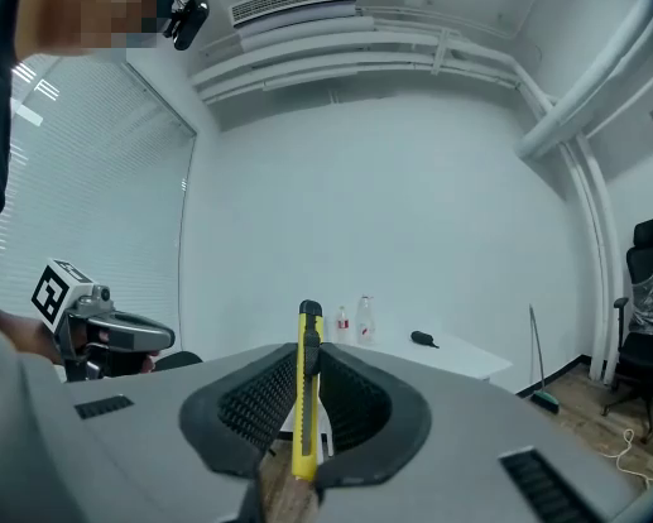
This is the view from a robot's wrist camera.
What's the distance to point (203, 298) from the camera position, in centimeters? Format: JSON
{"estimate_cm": 120.9}
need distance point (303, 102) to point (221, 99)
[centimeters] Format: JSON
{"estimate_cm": 74.2}
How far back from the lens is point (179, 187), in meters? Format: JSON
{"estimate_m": 1.028}
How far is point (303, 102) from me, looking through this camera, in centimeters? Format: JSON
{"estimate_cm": 140.8}
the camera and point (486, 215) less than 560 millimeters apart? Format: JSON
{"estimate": false}
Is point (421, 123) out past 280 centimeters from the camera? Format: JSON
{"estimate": false}
